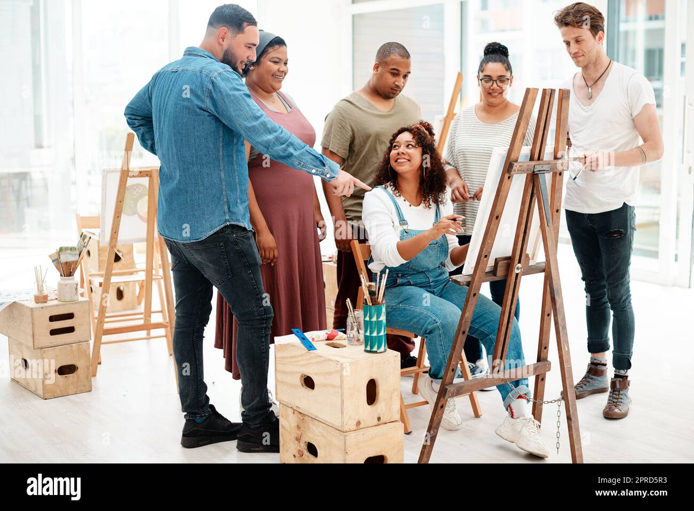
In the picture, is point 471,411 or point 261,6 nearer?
point 471,411

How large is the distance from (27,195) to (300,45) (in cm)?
310

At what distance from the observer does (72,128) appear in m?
6.99

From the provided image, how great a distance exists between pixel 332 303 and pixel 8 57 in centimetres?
441

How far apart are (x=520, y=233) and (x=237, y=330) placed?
1061 millimetres

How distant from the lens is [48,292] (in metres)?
3.64

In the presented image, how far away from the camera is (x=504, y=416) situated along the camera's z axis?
10.3ft

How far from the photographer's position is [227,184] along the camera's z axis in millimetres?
2576

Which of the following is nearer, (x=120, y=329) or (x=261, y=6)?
(x=120, y=329)

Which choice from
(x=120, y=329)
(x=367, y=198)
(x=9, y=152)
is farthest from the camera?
(x=9, y=152)

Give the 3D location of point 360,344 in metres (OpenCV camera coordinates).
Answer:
(0.04, 0.30, 2.54)

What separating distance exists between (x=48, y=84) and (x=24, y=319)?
4.02 metres

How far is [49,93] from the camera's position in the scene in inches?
268

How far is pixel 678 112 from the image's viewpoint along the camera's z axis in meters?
5.57

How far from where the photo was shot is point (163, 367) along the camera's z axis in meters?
3.94

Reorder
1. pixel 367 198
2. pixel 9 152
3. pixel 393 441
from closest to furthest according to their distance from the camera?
pixel 393 441, pixel 367 198, pixel 9 152

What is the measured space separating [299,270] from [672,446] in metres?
1.59

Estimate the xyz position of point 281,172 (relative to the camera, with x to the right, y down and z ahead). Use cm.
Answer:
(-27, -34, 303)

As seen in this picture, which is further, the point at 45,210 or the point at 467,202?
the point at 45,210

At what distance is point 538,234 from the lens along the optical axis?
266 centimetres

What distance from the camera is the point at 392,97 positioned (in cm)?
344

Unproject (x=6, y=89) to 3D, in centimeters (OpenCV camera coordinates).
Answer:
(-299, -146, 656)

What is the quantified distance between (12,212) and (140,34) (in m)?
2.08
